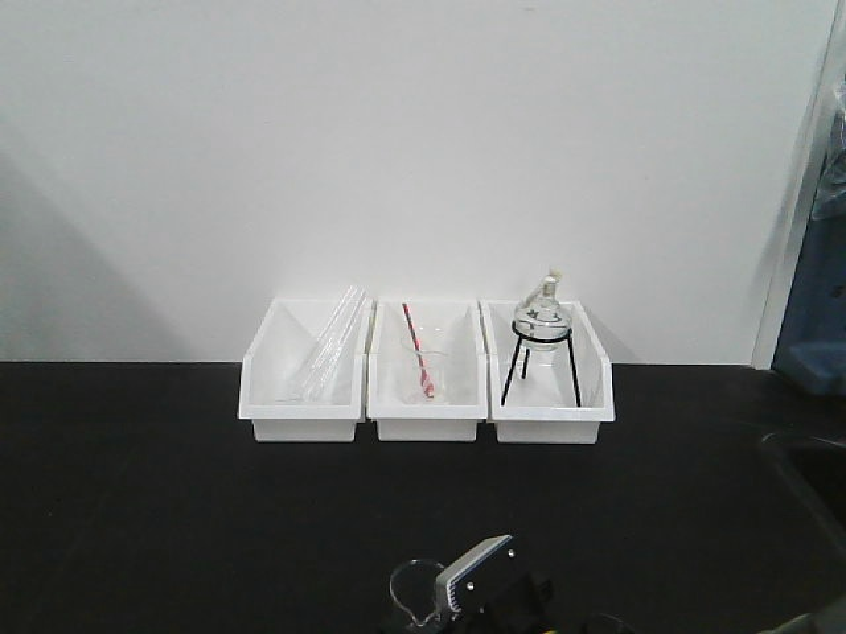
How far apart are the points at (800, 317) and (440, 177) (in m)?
0.583
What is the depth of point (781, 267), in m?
0.972
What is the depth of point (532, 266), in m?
0.985
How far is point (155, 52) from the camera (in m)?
0.872
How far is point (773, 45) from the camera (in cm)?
85.4
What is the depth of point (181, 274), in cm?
99.7
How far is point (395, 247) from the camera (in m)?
0.980
